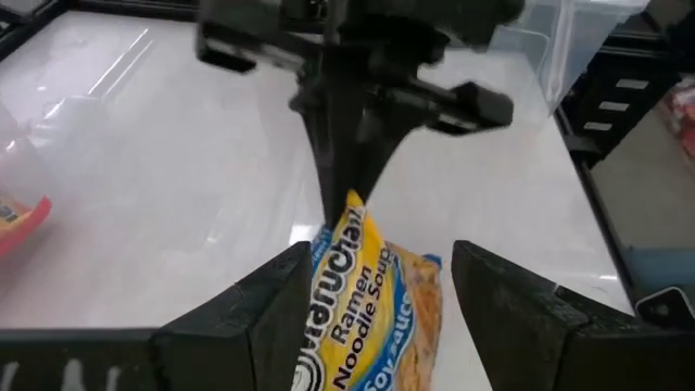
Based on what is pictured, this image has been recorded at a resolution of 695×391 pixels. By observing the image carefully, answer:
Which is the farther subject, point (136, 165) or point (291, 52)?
point (136, 165)

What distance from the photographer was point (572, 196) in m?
0.366

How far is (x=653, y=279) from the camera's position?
30.8 centimetres

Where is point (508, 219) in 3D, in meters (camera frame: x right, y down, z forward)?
(0.156, 0.021, 0.345)

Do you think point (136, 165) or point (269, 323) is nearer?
point (269, 323)

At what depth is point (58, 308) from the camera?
270 mm

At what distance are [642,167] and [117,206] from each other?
1977mm

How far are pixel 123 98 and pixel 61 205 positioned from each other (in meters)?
0.162

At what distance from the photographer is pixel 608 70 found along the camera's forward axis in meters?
0.538

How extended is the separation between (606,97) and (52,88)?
0.802m

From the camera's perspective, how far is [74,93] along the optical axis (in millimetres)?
426

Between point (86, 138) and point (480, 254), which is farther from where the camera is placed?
point (86, 138)

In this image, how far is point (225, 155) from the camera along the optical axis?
37.7cm

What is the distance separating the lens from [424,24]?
15.2cm

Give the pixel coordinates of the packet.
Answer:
(364, 310)

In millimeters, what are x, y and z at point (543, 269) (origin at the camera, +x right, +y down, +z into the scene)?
(173, 64, 313)

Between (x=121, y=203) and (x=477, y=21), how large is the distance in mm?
339

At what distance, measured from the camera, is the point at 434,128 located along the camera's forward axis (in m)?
0.252
